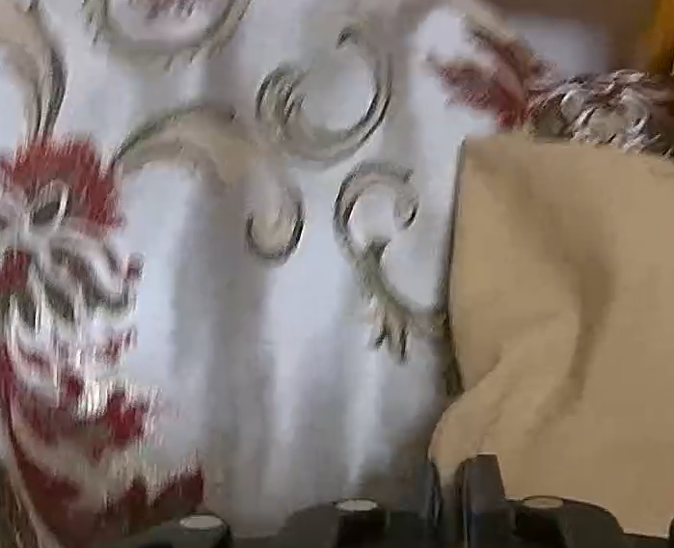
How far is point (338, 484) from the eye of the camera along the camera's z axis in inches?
7.46

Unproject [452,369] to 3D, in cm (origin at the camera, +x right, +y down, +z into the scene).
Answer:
(3.6, 3.0, 22.0)

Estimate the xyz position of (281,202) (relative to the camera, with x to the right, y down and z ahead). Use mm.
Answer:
(-19, -24, 236)

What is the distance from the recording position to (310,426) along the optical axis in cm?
19.9

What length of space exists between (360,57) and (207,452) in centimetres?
16.2

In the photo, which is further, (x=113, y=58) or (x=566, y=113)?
(x=566, y=113)

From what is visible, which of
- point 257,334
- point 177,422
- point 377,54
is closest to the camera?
point 177,422

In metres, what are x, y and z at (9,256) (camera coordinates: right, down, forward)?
(-0.091, -0.005, 0.184)

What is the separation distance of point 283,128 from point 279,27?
0.043 m

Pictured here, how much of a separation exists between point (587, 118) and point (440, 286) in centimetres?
12.4

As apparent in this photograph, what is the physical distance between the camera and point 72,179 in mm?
201

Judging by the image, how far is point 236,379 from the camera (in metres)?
0.200

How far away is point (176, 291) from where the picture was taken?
0.667ft

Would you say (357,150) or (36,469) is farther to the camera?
(357,150)

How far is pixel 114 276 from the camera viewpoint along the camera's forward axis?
19.6 cm

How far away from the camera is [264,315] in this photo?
214 millimetres

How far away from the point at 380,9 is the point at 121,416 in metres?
0.194

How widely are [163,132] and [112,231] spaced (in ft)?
0.128

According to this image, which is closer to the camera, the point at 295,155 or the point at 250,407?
the point at 250,407

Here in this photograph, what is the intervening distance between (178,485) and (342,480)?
4.5cm

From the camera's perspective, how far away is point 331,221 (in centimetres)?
24.3

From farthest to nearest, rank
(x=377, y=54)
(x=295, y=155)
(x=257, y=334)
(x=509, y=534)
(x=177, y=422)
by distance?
(x=377, y=54) → (x=295, y=155) → (x=257, y=334) → (x=177, y=422) → (x=509, y=534)

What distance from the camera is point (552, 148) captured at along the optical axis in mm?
267
